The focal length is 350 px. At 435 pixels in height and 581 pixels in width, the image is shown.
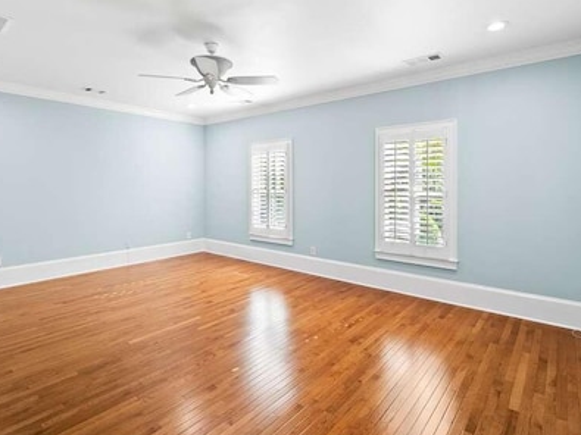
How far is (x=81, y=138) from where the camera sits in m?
5.49

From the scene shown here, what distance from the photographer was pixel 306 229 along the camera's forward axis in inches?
228

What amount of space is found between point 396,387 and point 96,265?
16.7 feet

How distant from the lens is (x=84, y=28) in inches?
118

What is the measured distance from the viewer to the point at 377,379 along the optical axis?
2682 millimetres

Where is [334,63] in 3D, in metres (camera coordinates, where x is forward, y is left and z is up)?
(4.00, -0.52, 1.84)

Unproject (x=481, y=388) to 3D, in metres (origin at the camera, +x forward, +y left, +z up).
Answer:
(2.58, -1.31, -1.15)

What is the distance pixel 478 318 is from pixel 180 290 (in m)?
3.60

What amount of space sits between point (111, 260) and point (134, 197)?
1139 mm

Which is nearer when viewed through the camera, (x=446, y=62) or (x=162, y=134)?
(x=446, y=62)

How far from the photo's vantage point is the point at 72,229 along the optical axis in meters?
5.51

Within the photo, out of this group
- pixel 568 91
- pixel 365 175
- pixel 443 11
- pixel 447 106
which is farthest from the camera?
pixel 365 175

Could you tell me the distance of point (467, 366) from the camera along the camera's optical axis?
9.46 ft

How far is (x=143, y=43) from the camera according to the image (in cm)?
334

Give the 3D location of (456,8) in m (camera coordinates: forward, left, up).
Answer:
(2.71, -1.34, 1.71)

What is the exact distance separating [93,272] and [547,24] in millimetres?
6569

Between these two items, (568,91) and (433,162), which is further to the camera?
(433,162)

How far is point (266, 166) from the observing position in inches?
247

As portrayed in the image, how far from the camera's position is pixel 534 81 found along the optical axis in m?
3.64

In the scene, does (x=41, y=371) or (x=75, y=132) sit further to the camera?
(x=75, y=132)

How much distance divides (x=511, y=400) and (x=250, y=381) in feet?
5.66

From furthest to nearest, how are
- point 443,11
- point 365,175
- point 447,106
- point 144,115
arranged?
point 144,115, point 365,175, point 447,106, point 443,11

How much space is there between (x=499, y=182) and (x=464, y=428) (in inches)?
107
